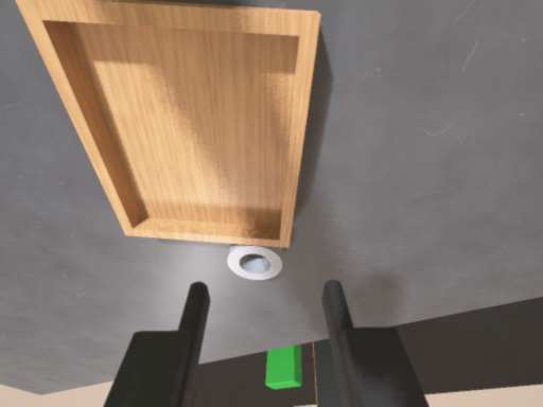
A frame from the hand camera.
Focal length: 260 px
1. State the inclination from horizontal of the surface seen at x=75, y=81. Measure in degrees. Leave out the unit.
90
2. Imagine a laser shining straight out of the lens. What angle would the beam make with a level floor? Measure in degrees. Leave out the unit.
50
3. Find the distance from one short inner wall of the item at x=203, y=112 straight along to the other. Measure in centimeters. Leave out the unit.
15.0
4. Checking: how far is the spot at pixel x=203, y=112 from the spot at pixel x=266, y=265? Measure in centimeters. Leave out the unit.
16.4
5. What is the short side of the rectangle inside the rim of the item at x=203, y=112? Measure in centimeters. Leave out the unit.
12.9
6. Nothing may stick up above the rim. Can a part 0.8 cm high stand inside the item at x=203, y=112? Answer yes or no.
yes
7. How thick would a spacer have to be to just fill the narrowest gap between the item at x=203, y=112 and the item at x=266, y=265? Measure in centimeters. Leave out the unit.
0.8
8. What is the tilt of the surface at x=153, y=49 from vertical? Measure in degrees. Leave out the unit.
90
